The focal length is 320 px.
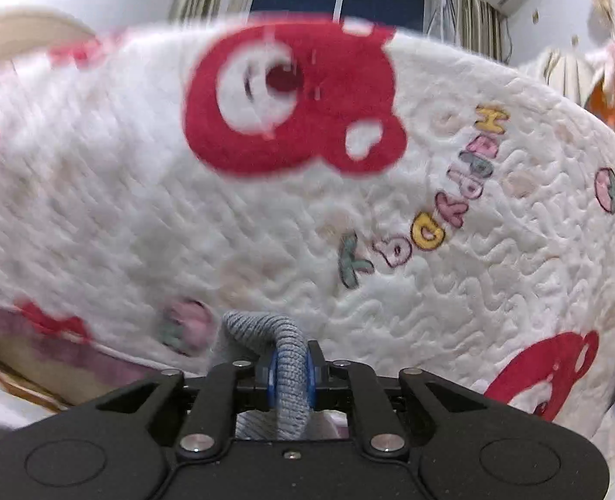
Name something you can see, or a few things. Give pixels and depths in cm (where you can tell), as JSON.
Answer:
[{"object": "thick grey ribbed cuff", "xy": [285, 366]}, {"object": "white quilted blanket", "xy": [252, 218], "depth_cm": 29.0}]

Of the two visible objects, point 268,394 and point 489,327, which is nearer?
point 268,394

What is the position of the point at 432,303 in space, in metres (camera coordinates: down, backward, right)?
(0.049, -0.285, 0.119)

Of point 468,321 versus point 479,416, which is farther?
point 468,321

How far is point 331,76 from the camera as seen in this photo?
0.916ft

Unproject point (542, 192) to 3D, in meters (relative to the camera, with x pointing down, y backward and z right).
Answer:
(-0.064, -0.264, 0.243)

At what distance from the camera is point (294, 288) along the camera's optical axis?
0.966 feet

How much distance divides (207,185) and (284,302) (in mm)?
132

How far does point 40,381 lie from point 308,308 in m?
0.47

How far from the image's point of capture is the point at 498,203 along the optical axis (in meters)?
0.27

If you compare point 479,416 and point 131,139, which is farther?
point 131,139

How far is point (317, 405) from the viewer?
88 millimetres

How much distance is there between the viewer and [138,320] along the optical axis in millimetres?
315

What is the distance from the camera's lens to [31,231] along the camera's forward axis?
310 mm

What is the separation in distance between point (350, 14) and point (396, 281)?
2372 millimetres

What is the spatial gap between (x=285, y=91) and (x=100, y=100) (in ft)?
0.75

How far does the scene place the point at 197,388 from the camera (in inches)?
3.12

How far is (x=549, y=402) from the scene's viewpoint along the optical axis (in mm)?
268
